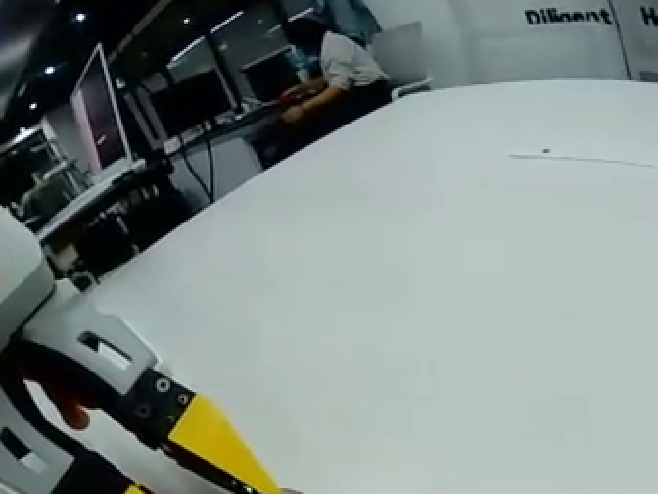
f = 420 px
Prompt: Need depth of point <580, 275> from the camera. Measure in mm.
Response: About 214 millimetres.

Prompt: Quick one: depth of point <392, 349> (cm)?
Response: Maybe 21.2 centimetres.

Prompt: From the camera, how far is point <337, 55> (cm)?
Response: Looks like 204.6 centimetres.

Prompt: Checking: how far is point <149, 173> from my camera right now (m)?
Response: I'd say 0.708 metres.

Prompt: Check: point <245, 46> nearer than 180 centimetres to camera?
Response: nope

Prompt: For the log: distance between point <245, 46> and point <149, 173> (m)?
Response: Best guess: 3.359 metres.

